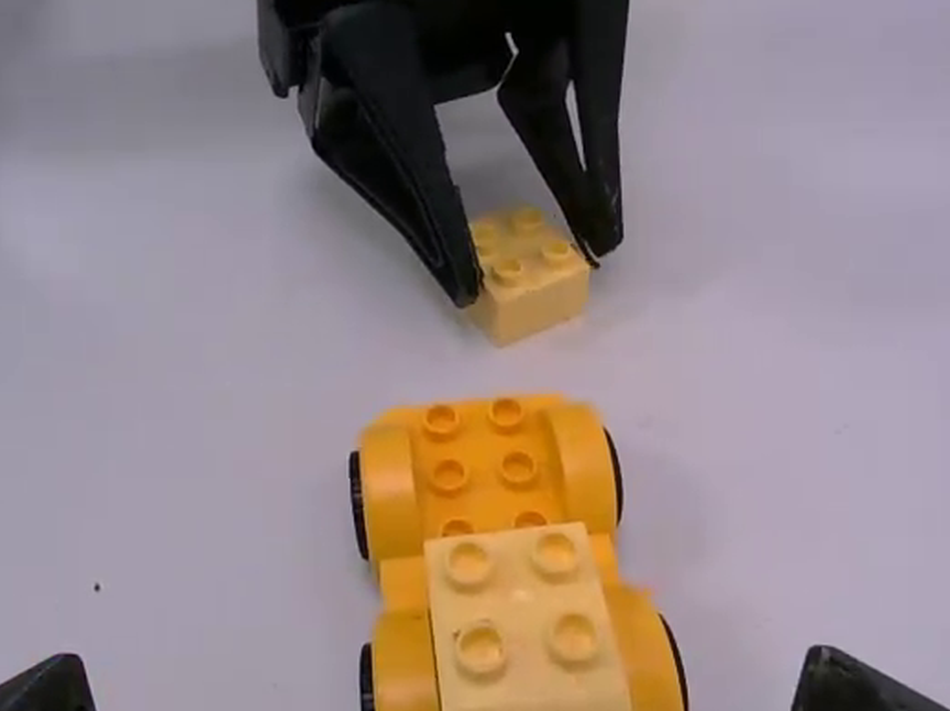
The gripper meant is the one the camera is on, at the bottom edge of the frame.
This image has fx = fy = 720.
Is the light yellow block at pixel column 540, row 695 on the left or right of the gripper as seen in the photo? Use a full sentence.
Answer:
To grasp the light yellow block at pixel column 540, row 695, the jaws have to slide right.
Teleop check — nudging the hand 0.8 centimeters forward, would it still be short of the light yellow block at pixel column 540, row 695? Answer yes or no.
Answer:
yes
